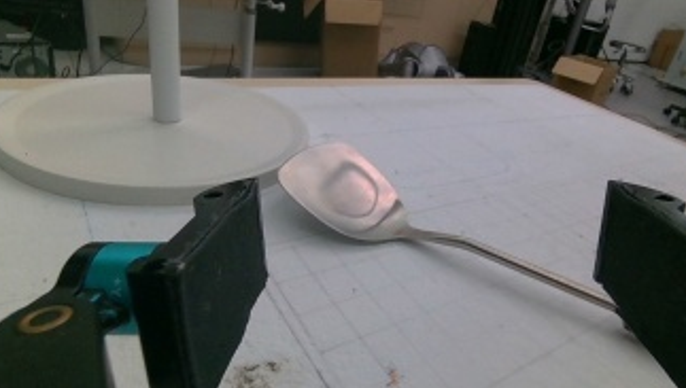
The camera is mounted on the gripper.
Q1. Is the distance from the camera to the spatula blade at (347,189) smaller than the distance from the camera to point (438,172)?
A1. Yes.

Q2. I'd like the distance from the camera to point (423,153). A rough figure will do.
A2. 41 cm.

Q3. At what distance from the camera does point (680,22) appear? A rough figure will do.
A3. 453 cm.

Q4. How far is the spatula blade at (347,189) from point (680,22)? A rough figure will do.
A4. 586 cm.

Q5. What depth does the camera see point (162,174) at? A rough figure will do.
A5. 29 cm.

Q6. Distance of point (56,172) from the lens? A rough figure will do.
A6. 28 cm.

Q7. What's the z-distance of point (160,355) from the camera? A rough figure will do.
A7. 7 cm.

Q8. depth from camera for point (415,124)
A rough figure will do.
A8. 47 cm.

